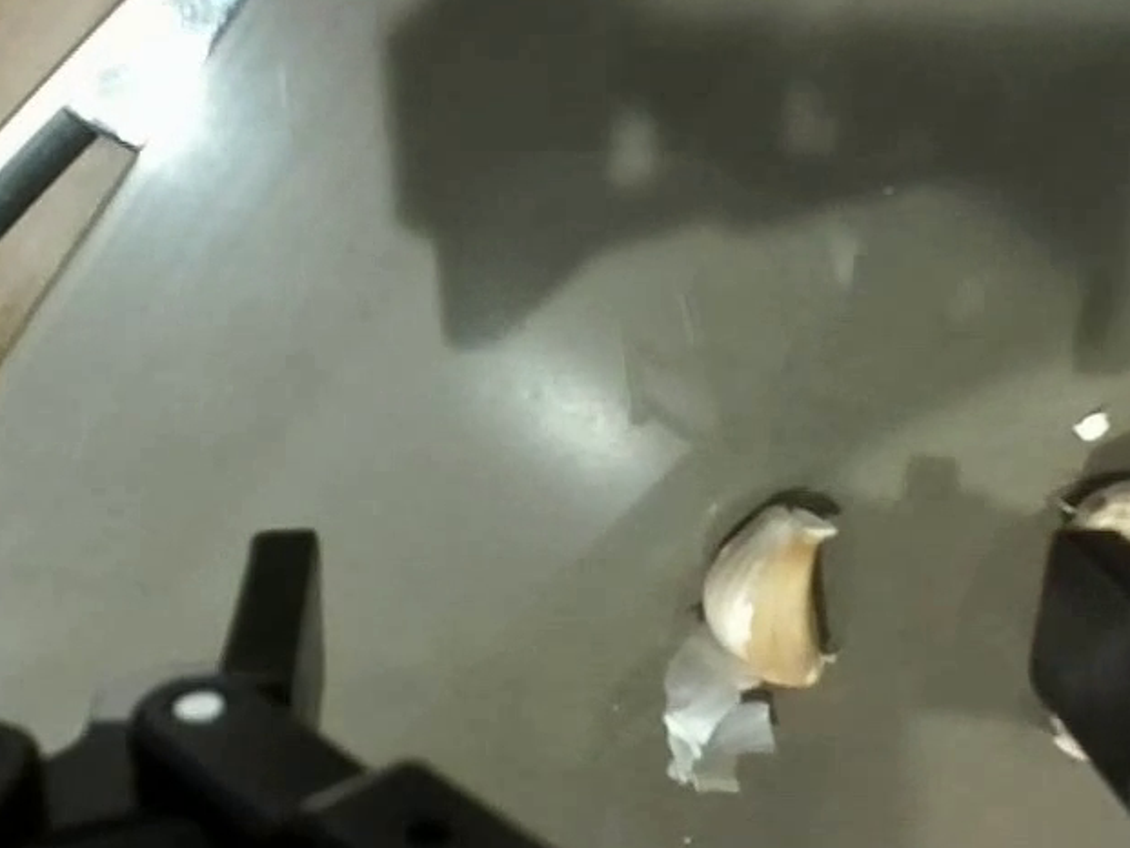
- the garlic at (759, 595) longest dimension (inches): 1.1
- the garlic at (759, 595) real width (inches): 0.7
